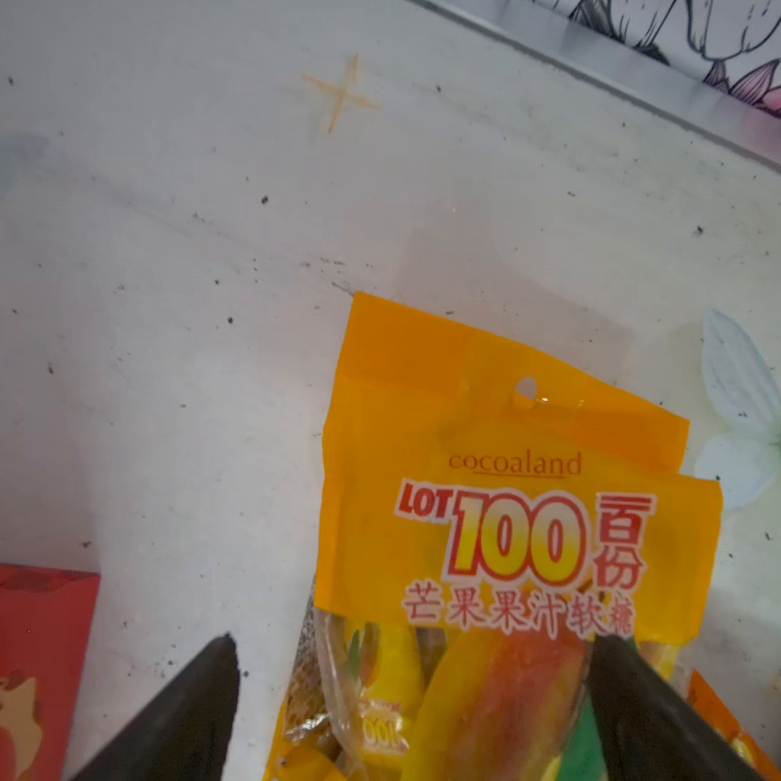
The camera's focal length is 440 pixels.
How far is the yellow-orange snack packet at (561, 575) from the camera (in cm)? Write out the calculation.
Physical span ≈ 12.2 cm
Opposite edges: (320, 528), (703, 604)
Span in pixels = sqrt((703 - 320)^2 + (604 - 528)^2) = 390 px
Distance = focal length * physical span / span in pixels = 440 * 12.2 / 390 = 13.8 cm
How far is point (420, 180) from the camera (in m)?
0.20
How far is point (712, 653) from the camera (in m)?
0.20
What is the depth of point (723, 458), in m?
0.20
